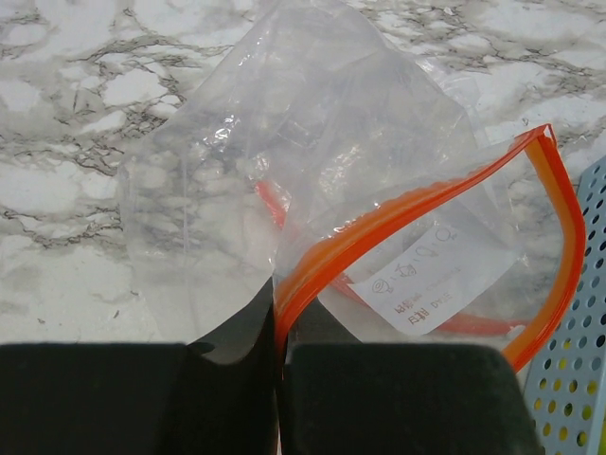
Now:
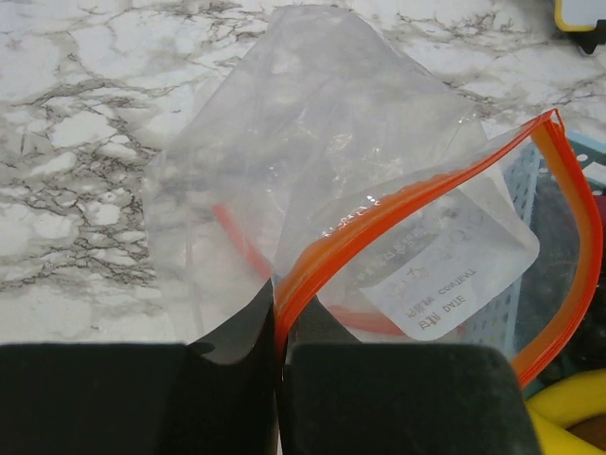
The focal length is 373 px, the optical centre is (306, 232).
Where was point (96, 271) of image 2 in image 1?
[139, 235]
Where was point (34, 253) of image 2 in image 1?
[80, 212]
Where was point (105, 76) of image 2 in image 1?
[159, 32]
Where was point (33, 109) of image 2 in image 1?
[87, 65]
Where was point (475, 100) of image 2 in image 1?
[569, 71]
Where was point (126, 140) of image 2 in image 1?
[176, 101]
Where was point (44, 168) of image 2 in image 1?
[95, 126]
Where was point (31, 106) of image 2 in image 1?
[86, 62]
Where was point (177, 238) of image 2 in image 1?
[223, 207]
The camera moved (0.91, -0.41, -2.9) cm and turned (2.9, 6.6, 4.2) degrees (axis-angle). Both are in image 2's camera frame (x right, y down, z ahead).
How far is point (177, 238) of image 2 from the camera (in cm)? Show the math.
Same point in image 1: (223, 207)
Lens distortion: small
With the camera's turn undone = (223, 207) rotated by (-2.9, -6.6, -4.2) degrees = (176, 233)
Disparity in y = 233 - 238 = -5 px, too small to triangulate
Depth ≈ 33.6 cm
